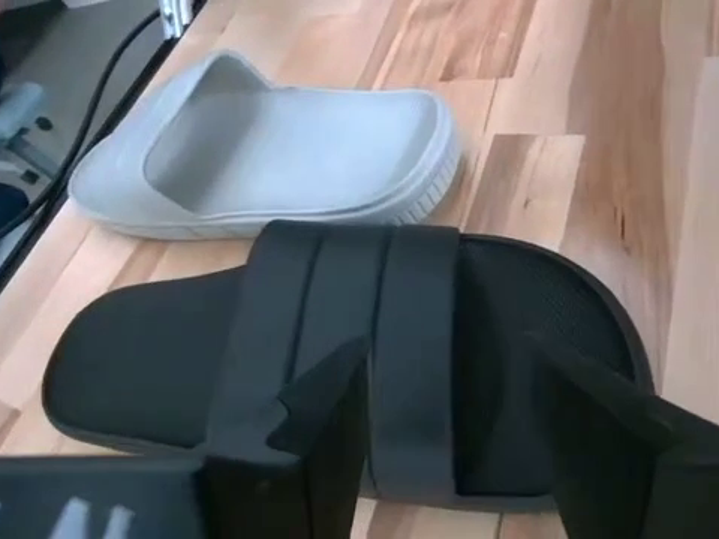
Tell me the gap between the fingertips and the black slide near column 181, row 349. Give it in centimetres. 15.0cm.
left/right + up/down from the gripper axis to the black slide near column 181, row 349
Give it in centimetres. Left by 10.9cm; down by 5.1cm.
